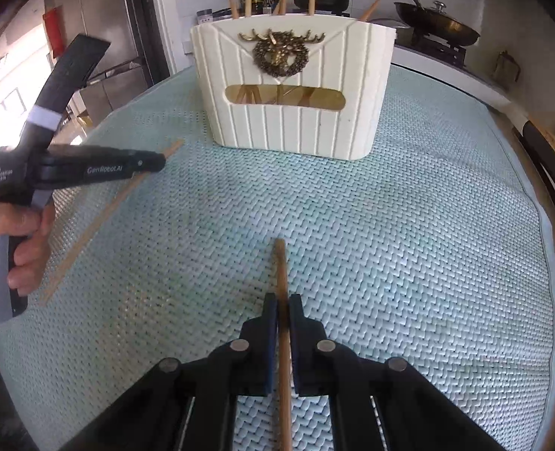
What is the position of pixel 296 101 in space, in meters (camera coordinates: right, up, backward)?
(0.014, 0.098, -0.162)

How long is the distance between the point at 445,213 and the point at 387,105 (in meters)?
0.21

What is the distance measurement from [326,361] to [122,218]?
0.654 feet

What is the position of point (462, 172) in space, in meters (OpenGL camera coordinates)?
(0.204, 0.063, -0.189)

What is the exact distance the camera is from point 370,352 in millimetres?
107

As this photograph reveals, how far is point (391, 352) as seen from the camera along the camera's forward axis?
0.11 metres

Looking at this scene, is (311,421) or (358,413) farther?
(311,421)

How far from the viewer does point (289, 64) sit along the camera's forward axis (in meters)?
0.14

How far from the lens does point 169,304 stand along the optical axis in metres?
0.13

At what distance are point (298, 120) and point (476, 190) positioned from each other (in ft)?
0.65

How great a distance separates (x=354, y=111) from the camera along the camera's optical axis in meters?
0.16

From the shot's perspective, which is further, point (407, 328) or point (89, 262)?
point (89, 262)

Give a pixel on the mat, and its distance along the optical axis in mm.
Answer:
(417,242), 146 mm

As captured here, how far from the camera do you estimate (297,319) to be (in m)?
0.09

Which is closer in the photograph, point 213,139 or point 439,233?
point 439,233

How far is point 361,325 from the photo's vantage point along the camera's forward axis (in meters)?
0.12

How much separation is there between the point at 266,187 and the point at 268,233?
4.4 cm

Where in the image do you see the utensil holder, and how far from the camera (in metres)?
(293, 92), 0.156 metres

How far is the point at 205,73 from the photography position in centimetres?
15.4
